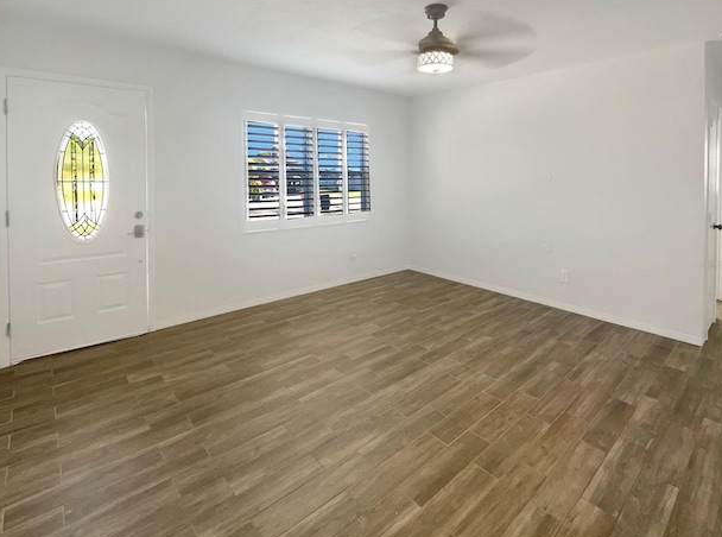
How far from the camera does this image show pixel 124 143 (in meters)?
3.64

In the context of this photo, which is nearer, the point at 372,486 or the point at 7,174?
the point at 372,486

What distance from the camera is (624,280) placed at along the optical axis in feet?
13.1

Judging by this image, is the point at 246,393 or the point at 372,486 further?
the point at 246,393

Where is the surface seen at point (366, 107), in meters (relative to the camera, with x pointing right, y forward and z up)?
(0.08, 5.60, 2.33)

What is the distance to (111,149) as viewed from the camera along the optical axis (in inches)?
141

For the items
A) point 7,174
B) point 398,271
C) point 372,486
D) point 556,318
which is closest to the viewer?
point 372,486

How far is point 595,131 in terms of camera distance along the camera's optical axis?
4.03m

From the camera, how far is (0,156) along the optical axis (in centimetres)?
311

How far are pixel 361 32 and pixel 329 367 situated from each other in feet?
9.27

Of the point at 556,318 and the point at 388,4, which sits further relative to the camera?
the point at 556,318

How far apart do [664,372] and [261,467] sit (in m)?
3.08

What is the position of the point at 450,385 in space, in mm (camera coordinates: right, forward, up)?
(668, 2896, -867)

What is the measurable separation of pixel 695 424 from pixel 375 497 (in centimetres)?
208

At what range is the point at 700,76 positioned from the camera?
131 inches

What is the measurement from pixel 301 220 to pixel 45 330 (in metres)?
2.82

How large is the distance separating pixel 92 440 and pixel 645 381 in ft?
12.4

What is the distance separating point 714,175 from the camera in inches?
150

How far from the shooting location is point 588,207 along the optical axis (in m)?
4.20

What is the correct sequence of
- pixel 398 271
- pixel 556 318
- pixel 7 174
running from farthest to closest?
1. pixel 398 271
2. pixel 556 318
3. pixel 7 174

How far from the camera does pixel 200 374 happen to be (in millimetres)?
3098

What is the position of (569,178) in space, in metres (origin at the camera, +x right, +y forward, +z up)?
(2.33, 4.31, 1.00)

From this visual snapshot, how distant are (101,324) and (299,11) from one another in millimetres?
3246
